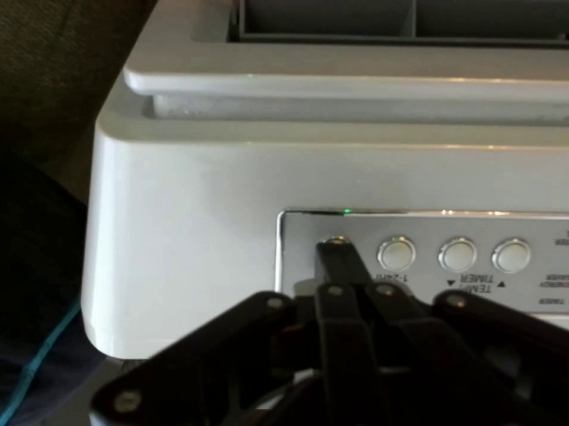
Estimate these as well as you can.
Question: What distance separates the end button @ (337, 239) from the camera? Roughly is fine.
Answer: 18 cm

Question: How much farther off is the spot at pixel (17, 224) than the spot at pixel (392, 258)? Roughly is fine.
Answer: 4 cm

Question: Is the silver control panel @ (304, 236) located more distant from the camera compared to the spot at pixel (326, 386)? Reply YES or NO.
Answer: YES

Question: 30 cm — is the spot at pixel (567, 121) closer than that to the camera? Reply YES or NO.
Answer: YES

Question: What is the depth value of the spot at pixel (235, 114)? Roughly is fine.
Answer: 18 cm

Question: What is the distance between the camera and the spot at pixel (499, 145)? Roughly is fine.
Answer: 17 cm

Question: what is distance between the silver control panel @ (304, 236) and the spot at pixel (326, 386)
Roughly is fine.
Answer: 10 cm

